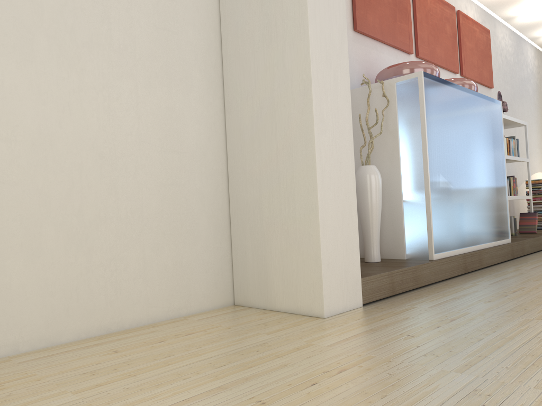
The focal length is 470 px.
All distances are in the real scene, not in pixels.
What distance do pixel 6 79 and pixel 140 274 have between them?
113 cm

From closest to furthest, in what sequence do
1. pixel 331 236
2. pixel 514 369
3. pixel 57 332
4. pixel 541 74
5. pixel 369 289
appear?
pixel 514 369 < pixel 57 332 < pixel 331 236 < pixel 369 289 < pixel 541 74

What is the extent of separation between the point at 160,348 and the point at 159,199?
0.88 m

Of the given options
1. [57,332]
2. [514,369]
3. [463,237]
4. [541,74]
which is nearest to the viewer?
[514,369]

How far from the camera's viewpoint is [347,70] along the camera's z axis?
8.91 ft

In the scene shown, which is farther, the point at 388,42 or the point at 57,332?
the point at 388,42

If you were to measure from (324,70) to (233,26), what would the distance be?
0.73 m

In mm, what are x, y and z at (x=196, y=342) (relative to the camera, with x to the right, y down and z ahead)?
(-333, 625, 2105)

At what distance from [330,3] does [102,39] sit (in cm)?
125

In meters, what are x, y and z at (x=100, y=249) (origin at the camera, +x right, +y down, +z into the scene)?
(-0.86, 0.24, 2.36)

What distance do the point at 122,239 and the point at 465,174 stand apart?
2841mm

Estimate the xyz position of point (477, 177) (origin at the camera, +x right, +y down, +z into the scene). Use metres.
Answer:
(1.79, -0.22, 4.08)

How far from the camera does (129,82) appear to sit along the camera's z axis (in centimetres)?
252

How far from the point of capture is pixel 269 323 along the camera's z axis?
2391mm

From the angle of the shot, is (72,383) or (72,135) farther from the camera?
(72,135)

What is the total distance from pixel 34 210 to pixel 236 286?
127 cm

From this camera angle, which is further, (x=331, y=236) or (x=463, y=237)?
(x=463, y=237)

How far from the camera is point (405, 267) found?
3.10 metres

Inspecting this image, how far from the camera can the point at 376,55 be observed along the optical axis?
431 centimetres

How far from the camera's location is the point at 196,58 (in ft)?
9.36

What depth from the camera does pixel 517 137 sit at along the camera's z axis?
277 inches

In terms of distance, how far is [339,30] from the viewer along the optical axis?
2.68 m

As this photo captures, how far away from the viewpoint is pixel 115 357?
6.36ft
